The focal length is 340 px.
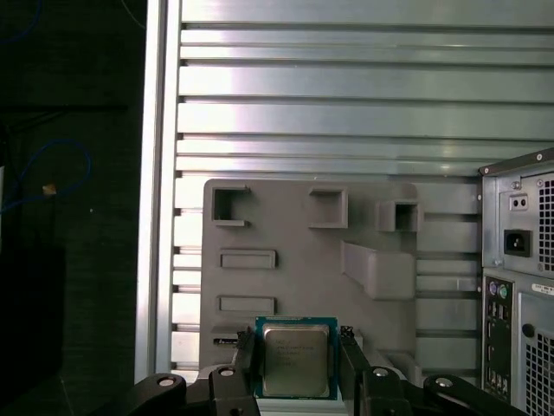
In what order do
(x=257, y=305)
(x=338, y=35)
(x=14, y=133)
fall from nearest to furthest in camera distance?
(x=257, y=305) < (x=338, y=35) < (x=14, y=133)

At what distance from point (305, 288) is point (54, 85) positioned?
1.338m

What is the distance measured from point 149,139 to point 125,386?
3.756ft

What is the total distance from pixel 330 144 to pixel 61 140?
1.219 m

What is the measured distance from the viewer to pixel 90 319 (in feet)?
3.928

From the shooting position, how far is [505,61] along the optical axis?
0.358 metres

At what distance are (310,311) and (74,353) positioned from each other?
1202 millimetres

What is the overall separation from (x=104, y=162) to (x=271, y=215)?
42.62 inches

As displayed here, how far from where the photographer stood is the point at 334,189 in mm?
313

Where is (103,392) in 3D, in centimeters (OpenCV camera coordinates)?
(-61.1, 63.2, 118.9)

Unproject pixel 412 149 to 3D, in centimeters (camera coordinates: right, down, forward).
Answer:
(14.1, -6.6, 35.7)

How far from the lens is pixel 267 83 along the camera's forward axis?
36.2 cm

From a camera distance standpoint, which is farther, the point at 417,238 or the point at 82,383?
the point at 82,383

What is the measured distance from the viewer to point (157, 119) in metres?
0.364

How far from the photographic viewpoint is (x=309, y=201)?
13.75 inches

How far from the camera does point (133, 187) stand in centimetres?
121.6

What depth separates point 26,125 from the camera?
3.776ft

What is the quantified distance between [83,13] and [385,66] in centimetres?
133.7

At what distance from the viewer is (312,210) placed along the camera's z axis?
349 mm

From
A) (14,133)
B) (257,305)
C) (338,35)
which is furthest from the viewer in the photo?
(14,133)

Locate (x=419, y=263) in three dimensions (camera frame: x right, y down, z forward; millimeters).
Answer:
(147, 53, 352)

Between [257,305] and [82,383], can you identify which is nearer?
[257,305]

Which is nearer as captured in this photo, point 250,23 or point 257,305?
point 257,305
